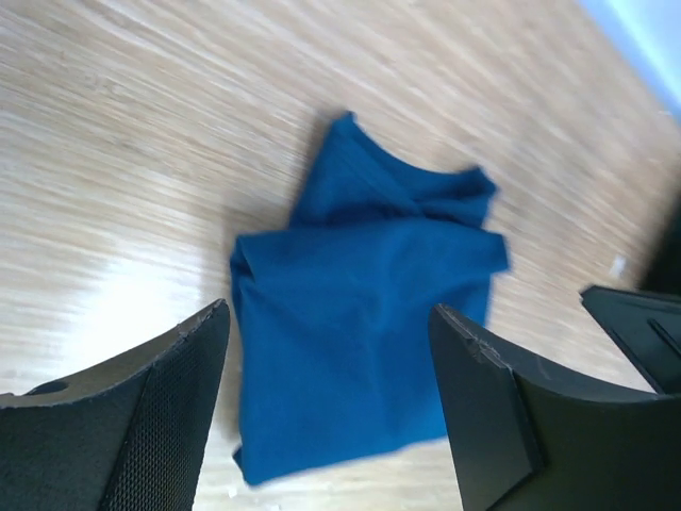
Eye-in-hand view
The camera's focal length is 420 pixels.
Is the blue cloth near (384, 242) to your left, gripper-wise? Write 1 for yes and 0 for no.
0
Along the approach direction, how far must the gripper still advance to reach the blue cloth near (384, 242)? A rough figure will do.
4in.
